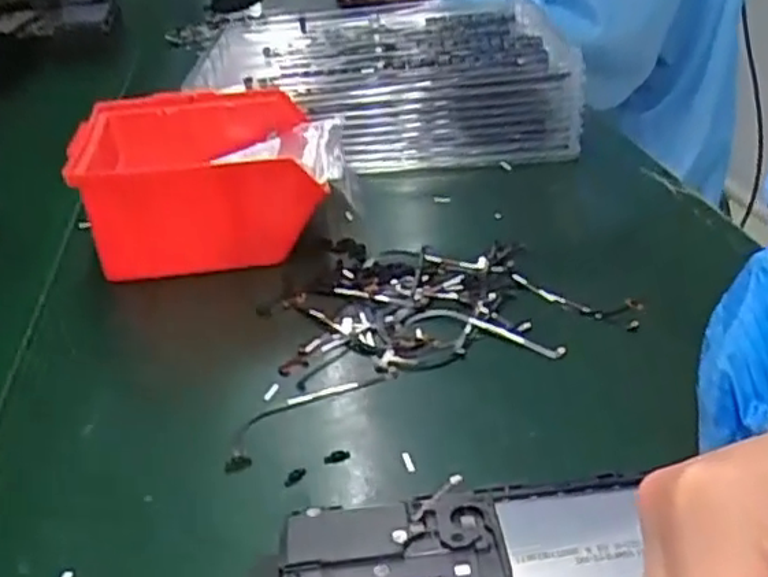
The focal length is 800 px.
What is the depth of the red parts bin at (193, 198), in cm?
49.0
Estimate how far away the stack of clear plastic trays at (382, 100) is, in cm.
62.9
